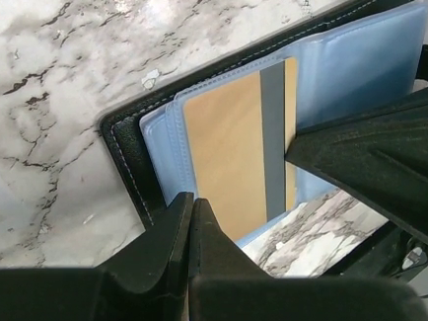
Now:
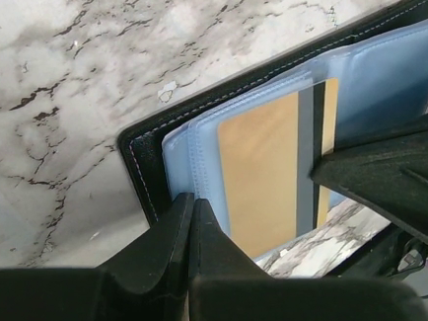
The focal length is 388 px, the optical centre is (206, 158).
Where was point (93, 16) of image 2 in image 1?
[76, 7]
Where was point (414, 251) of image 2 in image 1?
[418, 249]
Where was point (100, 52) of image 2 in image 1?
[84, 41]
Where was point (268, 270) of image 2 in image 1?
[264, 264]
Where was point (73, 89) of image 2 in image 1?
[61, 75]
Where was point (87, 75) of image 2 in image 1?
[73, 63]
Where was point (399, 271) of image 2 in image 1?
[404, 269]
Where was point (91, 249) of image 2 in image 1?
[85, 233]
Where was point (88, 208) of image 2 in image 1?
[80, 192]
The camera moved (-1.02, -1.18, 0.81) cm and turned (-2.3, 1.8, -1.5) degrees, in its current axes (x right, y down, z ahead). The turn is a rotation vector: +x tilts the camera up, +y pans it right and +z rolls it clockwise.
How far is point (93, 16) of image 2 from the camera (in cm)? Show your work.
In image 1: (76, 7)
Lens distortion: small
Corrected for the turn = (76, 7) rotated by (2.3, -1.8, 1.5) degrees = (64, -17)
Disparity in y = -17 − 16 = -33 px
Pixels from centre = -17 − 158 = -175 px
Depth = (focal length × move down − pixels from centre × move ahead) ÷ disparity = (388 × (-1.18) − (-175) × 0.81) ÷ (-33) = (-457.84 − (-141.75)) ÷ (-33) = -316.09 ÷ (-33) = 9.6 cm
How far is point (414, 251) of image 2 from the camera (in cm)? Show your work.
In image 1: (418, 249)
Lens distortion: small
Corrected for the turn = (418, 249) rotated by (2.3, -1.8, 1.5) degrees = (399, 237)
Disparity in x = 399 − 414 = -15 px
Pixels from centre = 399 − 206 = 193 px
Depth = (focal length × move right − pixels from centre × move ahead) ÷ disparity = (388 × (-1.02) − 193 × 0.81) ÷ (-15) = (-395.76 − 156.33) ÷ (-15) = -552.09 ÷ (-15) = 36.8 cm
